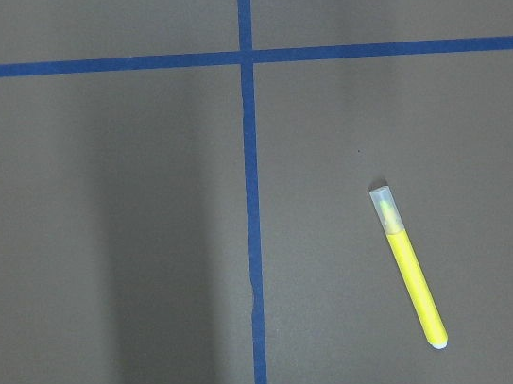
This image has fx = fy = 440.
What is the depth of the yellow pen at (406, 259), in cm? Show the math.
Actual size ≈ 14.1 cm
Endpoints: (378, 188), (441, 348)
Apparent size = √((441 - 378)² + (348 - 188)²) = 172 px
Distance = focal length · actual size / apparent size = 440 · 14.1 / 172 = 36.1 cm
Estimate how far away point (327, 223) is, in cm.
35.4
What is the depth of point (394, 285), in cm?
35.5
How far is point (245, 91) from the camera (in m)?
0.35
